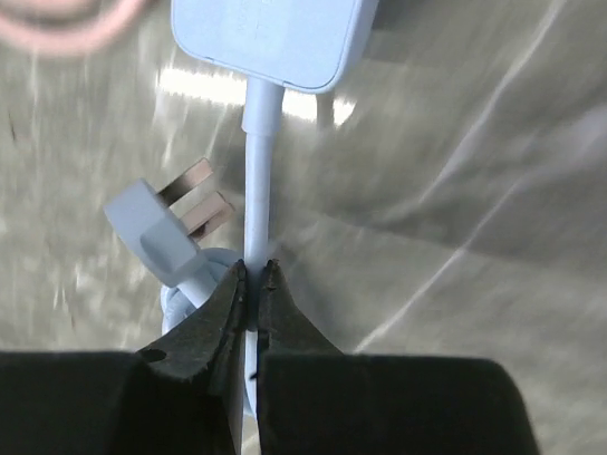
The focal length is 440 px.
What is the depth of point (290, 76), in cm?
9.9
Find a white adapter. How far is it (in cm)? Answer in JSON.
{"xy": [283, 19], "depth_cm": 9.4}
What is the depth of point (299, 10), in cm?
9.2
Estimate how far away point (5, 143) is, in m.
0.221
